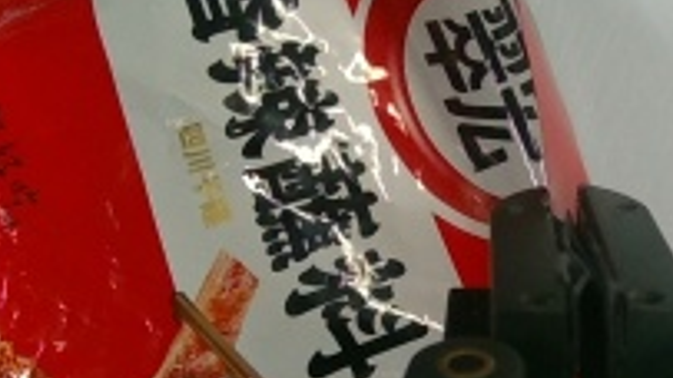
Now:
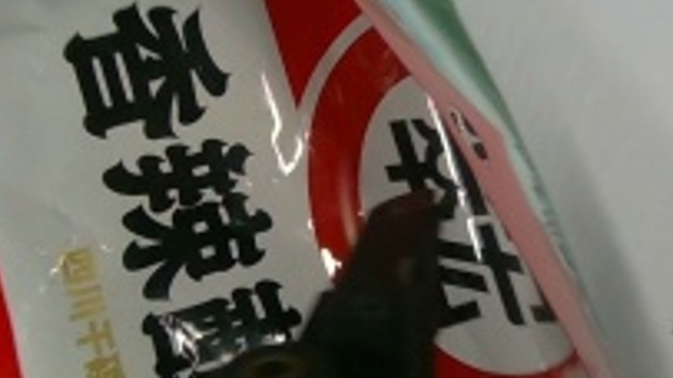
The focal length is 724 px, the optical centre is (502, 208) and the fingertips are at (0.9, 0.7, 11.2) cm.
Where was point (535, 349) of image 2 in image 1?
[551, 179]
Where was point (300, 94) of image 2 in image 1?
[355, 4]
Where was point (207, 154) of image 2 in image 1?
[286, 52]
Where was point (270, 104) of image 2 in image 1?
[332, 12]
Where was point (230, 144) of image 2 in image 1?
[303, 44]
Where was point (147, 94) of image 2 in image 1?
[238, 10]
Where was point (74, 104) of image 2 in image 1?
[185, 20]
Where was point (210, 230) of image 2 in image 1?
[291, 107]
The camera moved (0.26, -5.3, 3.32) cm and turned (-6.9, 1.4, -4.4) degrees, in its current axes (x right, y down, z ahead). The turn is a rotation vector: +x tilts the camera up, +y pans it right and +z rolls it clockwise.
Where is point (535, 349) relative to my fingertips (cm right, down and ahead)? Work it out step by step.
Match in image 1: (551, 179)
Lens distortion: small
With the camera's turn undone = (551, 179) rotated by (6.9, -1.4, 4.4) degrees = (539, 94)
Disparity in y = 94 - 349 = -255 px
Pixels from centre = 94 - 208 = -114 px
Depth = (focal length * move down - pixels from centre * move ahead) / disparity = (724 * (-5.3) - (-114) * 3.32) / (-255) = (-3837.2 - (-378.48)) / (-255) = -3458.72 / (-255) = 13.6 cm
Right of the camera = (x - centre x) * depth / focal length = (535 - 502) * 13.6 / 724 = 0.6 cm
Down from the camera = (y - centre y) * depth / focal length = (349 - 208) * 13.6 / 724 = 2.6 cm
From the fingertips = (right, down, depth) - fingertips = (0.6, 2.6, 13.6) - (0.9, 0.7, 11.2) = (-0.3, 1.9, 2.4) cm
If I closed now, would that point be between the fingertips? no
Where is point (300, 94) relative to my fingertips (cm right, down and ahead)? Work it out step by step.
Match in image 1: (355, 4)
Lens distortion: small
With the camera's turn undone = (355, 4) rotated by (6.9, -1.4, 4.4) degrees = (350, -107)
Disparity in y = -107 - 94 = -201 px
Pixels from centre = -107 - 208 = -315 px
Depth = (focal length * move down - pixels from centre * move ahead) / disparity = (724 * (-5.3) - (-315) * 3.32) / (-201) = (-3837.2 - (-1045.8)) / (-201) = -2791.4 / (-201) = 13.9 cm
Right of the camera = (x - centre x) * depth / focal length = (300 - 502) * 13.9 / 724 = -3.9 cm
Down from the camera = (y - centre y) * depth / focal length = (94 - 208) * 13.9 / 724 = -2.2 cm
From the fingertips = (right, down, depth) - fingertips = (-3.9, -2.2, 13.9) - (0.9, 0.7, 11.2) = (-4.8, -2.9, 2.7) cm
If I closed now, would that point be between the fingertips? no
